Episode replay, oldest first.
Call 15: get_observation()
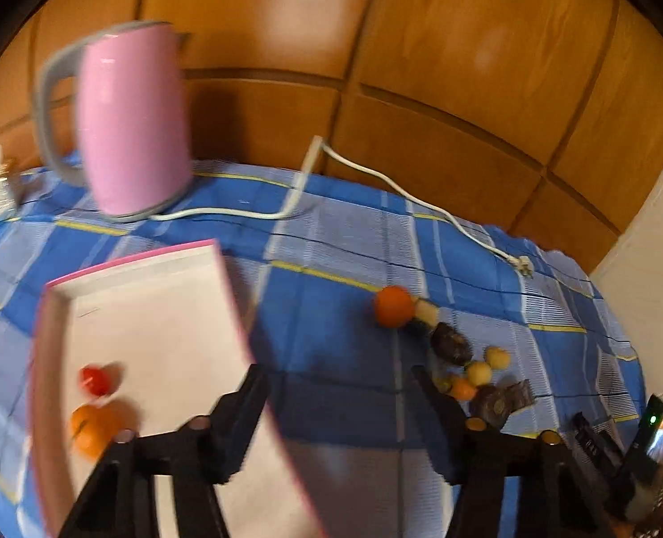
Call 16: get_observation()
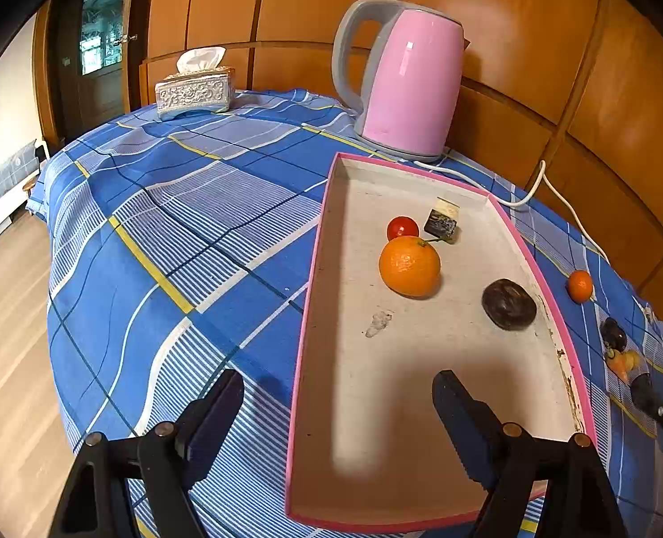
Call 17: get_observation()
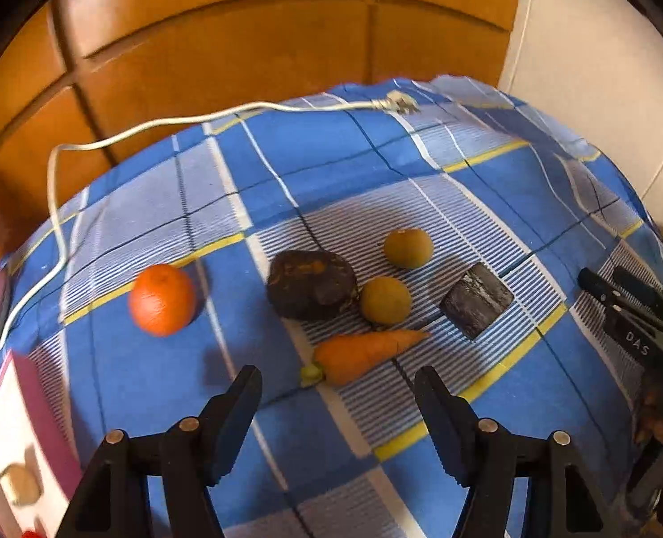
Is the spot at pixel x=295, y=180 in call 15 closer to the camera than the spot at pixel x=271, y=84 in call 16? yep
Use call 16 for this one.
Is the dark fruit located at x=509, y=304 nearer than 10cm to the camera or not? nope
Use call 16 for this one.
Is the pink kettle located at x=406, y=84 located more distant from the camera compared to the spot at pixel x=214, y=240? yep
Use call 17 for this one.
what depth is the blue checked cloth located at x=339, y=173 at 21.5cm
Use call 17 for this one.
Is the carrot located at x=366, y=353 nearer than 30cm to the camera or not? yep
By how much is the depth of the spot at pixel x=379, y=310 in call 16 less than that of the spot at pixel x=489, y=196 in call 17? 3.7cm
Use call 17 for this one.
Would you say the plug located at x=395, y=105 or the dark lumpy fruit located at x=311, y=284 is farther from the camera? the plug
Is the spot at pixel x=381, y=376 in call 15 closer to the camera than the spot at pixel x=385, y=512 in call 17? nope
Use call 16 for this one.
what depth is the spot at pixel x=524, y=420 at 12.3cm
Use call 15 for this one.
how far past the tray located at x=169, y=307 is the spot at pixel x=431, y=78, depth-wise 10.7cm
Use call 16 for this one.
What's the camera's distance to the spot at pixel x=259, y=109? 48.0cm
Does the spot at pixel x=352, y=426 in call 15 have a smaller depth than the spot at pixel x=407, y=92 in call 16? yep
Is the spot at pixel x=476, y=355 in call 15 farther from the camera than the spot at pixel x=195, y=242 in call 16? yep
